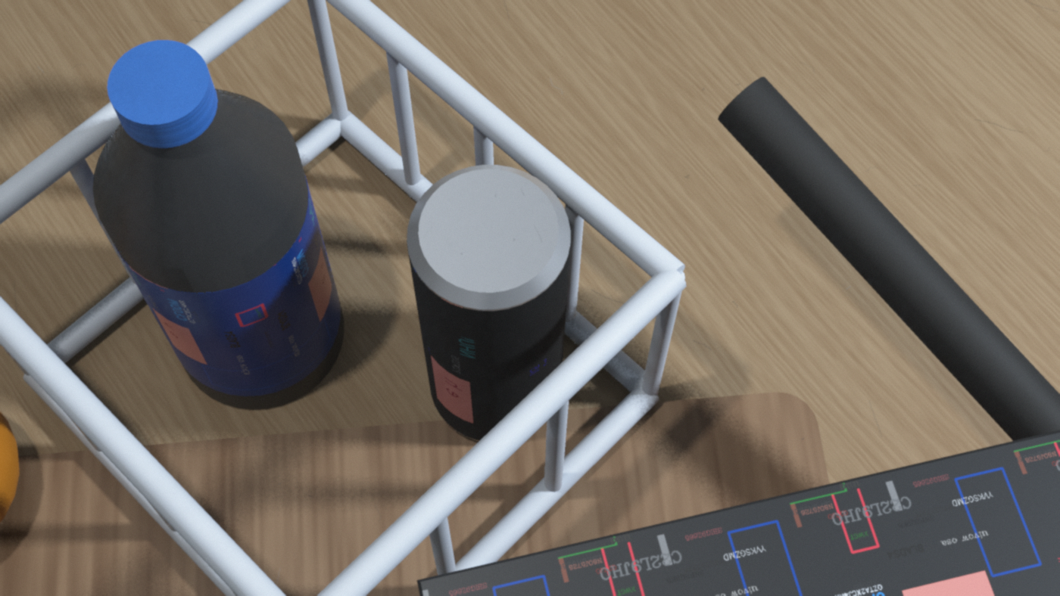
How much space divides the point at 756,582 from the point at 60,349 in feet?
1.137

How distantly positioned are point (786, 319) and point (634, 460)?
90 mm

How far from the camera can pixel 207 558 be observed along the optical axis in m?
0.430

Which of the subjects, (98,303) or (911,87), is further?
(911,87)

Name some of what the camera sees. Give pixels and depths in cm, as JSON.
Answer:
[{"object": "bottle", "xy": [217, 230], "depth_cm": 45.1}]

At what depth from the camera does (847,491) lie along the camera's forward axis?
334mm

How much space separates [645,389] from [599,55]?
0.171 m

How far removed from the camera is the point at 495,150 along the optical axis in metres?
0.626

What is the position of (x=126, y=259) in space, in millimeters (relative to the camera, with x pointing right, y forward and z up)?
(-134, 471, 13)

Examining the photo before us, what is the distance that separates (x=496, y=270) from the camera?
1.475 feet

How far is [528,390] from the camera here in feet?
1.707

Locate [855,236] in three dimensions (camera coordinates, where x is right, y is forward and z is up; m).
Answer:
(0.111, 0.483, 0.021)

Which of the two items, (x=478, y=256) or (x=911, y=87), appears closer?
(x=478, y=256)

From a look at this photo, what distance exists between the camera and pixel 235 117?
449 mm

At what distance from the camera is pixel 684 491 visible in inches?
21.98

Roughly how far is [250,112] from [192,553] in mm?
177

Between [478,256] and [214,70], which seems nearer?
[478,256]

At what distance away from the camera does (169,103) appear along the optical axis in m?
0.418
